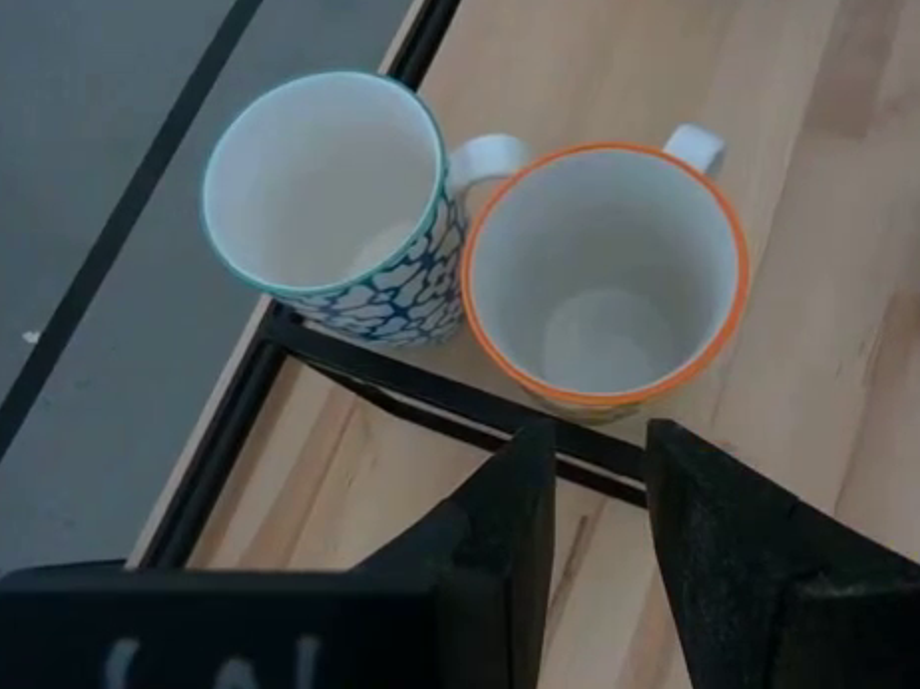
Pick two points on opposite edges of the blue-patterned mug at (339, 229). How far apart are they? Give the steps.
Actual size: about 8.2 cm
Endpoints: (301, 313), (405, 89)
Size in pixels = sqrt((405 - 301)^2 + (313 - 89)^2) = 247 px
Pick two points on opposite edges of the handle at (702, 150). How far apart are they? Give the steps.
Actual size: about 1.9 cm
Endpoints: (673, 133), (721, 161)
Size in pixels = sqrt((721 - 673)^2 + (161 - 133)^2) = 56 px
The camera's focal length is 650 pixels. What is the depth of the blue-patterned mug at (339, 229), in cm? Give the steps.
Distance = focal length * actual size / size in pixels = 650 * 8.2 / 247 = 21.6 cm
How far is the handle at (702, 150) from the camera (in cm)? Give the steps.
Distance = focal length * actual size / size in pixels = 650 * 1.9 / 56 = 22.1 cm
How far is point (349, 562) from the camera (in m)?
0.424
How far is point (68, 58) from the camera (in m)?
1.617
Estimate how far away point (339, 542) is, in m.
0.428
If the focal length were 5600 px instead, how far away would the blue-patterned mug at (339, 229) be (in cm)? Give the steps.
Distance = focal length * actual size / size in pixels = 5600 * 8.2 / 247 = 185.9 cm
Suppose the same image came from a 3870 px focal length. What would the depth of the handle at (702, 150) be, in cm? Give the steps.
Distance = focal length * actual size / size in pixels = 3870 * 1.9 / 56 = 131.3 cm
